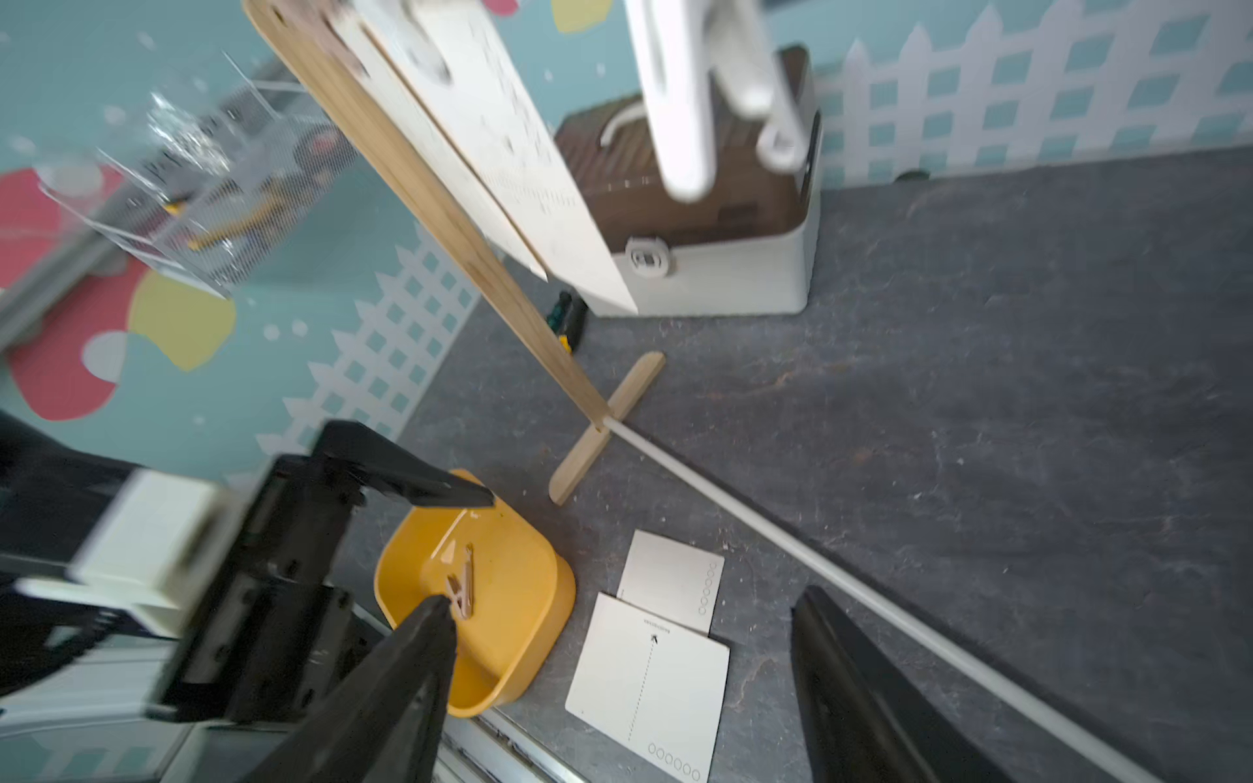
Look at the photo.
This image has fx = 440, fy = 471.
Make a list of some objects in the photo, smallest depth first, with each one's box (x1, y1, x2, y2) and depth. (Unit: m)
1. wooden stand: [243, 0, 664, 504]; 0.265 m
2. white paper card: [566, 594, 729, 782]; 0.399 m
3. white paper card: [616, 530, 724, 634]; 0.439 m
4. brown and white toolbox: [555, 46, 822, 316]; 0.456 m
5. wire basket: [44, 55, 357, 298]; 0.464 m
6. yellow plastic bin: [375, 498, 575, 718]; 0.500 m

